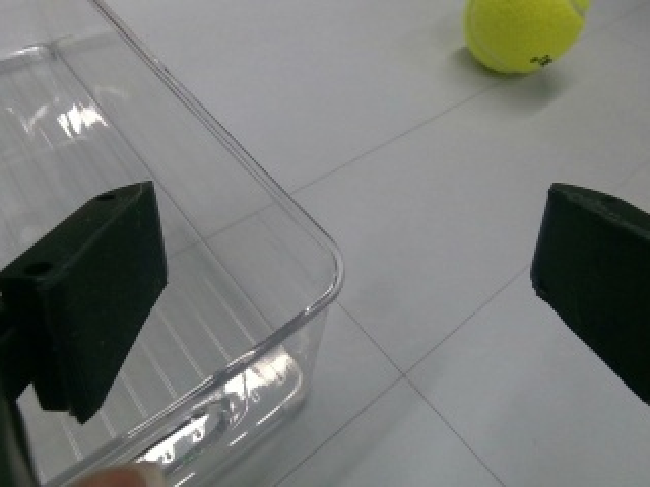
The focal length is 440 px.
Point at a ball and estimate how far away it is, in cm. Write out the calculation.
Position in the image: (523, 35)
Edges: (466, 37), (577, 37)
Size in the image = 577 - 466 = 111 px
True size ≈ 5.9 cm
Depth = focal length × true size / size in the image = 440 × 5.9 / 111 = 23.4 cm
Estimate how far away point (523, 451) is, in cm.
13.8
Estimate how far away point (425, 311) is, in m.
0.17
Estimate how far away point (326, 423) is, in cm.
13.7
